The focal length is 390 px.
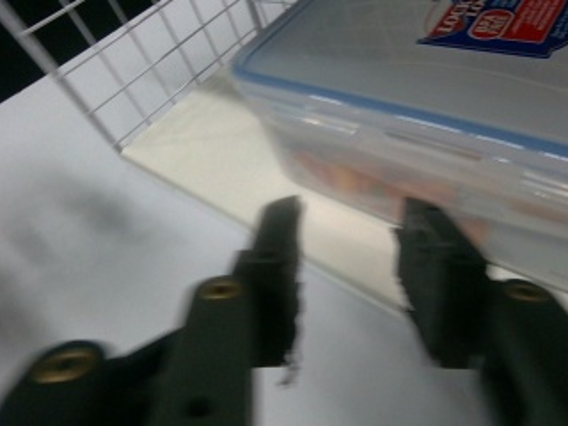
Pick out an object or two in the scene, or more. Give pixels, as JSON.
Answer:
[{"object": "clear plastic container", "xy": [504, 134]}]

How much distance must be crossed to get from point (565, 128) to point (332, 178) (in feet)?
0.305

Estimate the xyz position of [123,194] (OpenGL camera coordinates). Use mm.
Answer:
(-105, 12, -262)

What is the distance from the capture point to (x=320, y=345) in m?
0.162

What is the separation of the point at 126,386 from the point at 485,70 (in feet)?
0.415

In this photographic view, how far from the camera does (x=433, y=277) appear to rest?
0.077 metres

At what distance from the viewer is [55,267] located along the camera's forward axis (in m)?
0.236

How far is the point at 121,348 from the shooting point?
188mm

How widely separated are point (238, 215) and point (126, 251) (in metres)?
0.074

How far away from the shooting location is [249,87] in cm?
15.6

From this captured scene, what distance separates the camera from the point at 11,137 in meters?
0.355

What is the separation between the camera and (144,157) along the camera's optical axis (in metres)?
0.261

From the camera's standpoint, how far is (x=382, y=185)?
0.487 feet

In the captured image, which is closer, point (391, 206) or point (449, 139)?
point (449, 139)

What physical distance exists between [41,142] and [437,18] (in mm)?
324

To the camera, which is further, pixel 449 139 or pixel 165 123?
pixel 165 123

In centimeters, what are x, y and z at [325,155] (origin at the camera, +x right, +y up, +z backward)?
(1.7, 2.4, -15.8)

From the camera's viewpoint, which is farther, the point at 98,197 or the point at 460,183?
the point at 98,197
